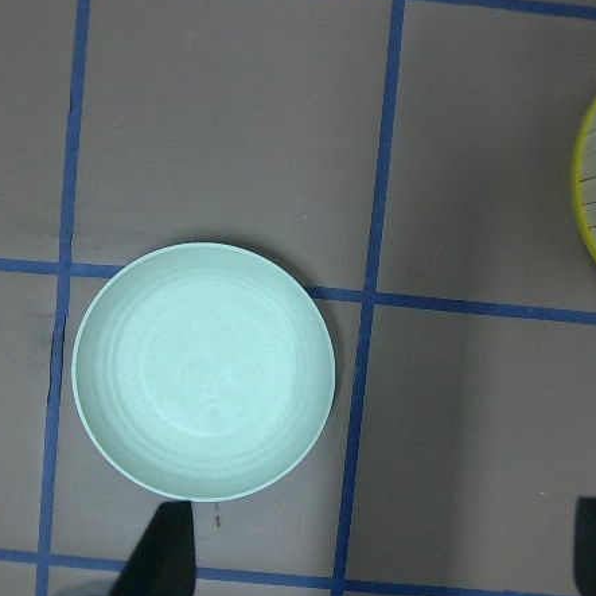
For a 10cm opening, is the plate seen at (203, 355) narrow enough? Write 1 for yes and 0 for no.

0

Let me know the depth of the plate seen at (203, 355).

19.7in

